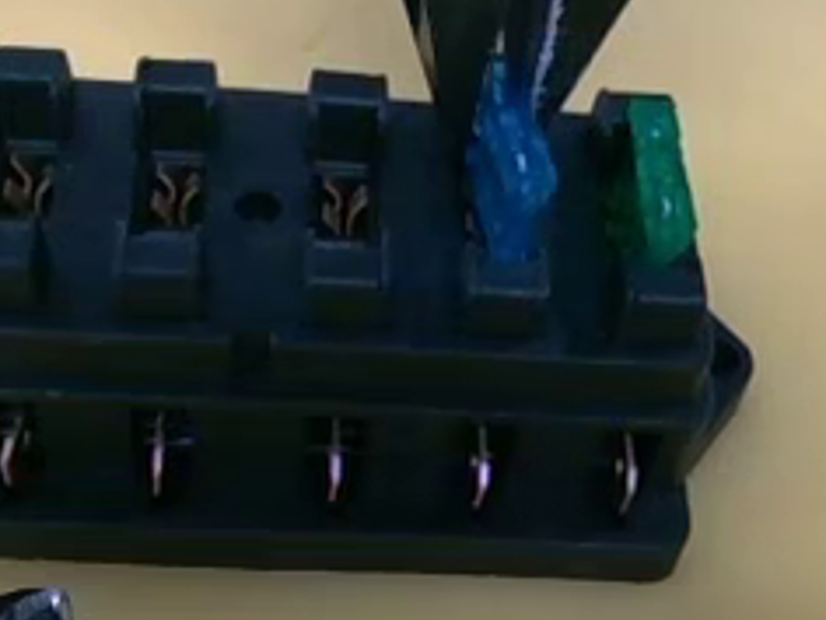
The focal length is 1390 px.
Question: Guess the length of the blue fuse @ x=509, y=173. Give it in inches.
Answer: It's about 0.8 inches long.

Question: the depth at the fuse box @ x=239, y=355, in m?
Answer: Around 0.127 metres.

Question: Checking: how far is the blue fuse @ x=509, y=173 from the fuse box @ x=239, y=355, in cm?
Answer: Just about 2.9 centimetres.

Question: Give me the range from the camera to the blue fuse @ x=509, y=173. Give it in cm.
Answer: Roughly 12.5 centimetres.

